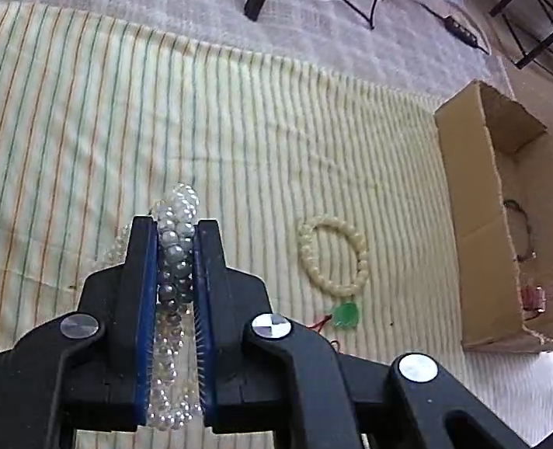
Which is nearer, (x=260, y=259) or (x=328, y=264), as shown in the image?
(x=260, y=259)

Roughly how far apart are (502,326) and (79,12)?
1.305 ft

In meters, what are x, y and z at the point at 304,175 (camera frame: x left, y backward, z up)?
(-0.021, -0.348, 0.035)

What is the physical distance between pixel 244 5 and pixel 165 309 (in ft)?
1.18

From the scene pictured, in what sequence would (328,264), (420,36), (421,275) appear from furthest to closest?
(420,36)
(421,275)
(328,264)

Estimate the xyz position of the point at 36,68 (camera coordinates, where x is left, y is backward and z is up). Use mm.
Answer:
(144, -251, 91)

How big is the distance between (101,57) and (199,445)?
0.803 feet

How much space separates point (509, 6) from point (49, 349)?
8.349ft

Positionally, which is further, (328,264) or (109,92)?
(328,264)

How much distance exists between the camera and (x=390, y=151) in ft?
1.36

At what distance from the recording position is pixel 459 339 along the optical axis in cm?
38.2

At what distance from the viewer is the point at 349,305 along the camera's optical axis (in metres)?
0.32

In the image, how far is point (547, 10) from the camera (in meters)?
1.67

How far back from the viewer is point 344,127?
391mm

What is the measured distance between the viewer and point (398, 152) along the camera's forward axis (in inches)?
16.65

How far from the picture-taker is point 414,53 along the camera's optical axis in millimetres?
530

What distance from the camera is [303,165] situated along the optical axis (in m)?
0.35

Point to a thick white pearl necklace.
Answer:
[177, 266]
